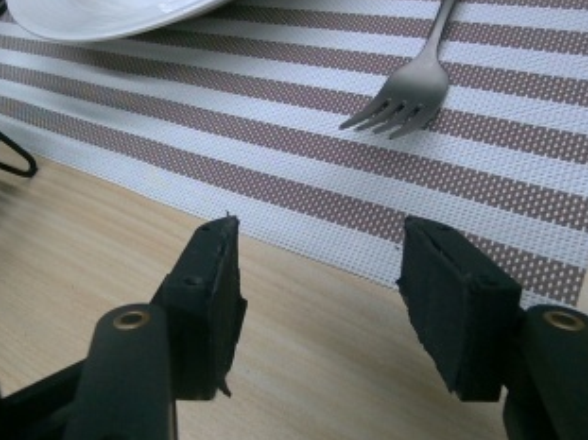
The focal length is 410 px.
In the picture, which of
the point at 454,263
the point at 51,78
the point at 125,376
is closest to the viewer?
the point at 125,376

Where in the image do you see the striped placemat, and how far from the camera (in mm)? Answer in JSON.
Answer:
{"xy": [490, 172], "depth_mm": 136}

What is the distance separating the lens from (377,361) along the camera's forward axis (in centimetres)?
11.9

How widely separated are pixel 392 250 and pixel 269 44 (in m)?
0.120

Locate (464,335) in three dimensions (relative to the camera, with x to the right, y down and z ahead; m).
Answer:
(0.029, 0.020, 0.071)

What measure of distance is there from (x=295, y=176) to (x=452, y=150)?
0.056 metres

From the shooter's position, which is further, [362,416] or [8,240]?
[8,240]

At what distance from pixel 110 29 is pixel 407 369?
175mm

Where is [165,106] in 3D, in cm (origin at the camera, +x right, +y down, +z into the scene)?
(-6.1, -5.4, 19.5)

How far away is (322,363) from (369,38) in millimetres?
136

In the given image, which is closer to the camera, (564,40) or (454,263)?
(454,263)

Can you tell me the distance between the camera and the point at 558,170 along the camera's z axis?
0.427 feet

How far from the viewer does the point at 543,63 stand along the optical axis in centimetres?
15.0

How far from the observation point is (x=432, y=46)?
0.164 meters

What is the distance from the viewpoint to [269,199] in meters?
0.154

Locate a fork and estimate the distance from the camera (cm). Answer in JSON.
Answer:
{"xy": [409, 95], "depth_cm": 15.5}

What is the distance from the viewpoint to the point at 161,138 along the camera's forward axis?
0.606 feet

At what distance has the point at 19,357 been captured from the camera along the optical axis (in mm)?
152

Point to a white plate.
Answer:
[106, 12]

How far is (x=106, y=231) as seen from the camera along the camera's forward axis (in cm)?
16.9
